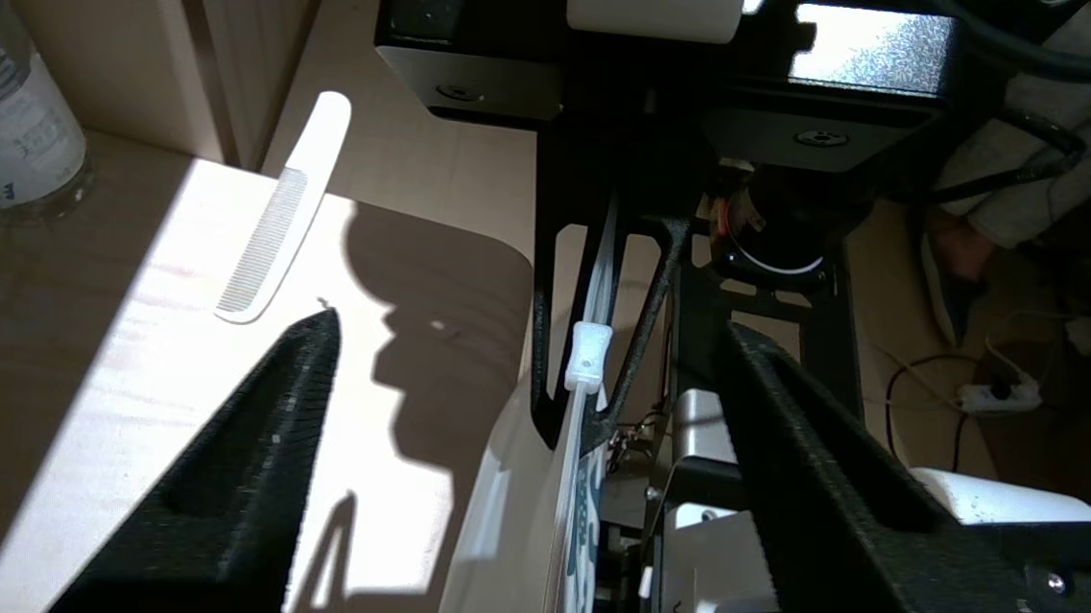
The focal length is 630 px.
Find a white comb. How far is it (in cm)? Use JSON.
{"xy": [280, 217], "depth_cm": 34.7}
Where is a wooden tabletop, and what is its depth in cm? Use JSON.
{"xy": [103, 403], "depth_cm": 29.3}
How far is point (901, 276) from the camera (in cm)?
148.6
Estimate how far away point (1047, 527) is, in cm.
18.5
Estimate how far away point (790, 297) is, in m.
0.52
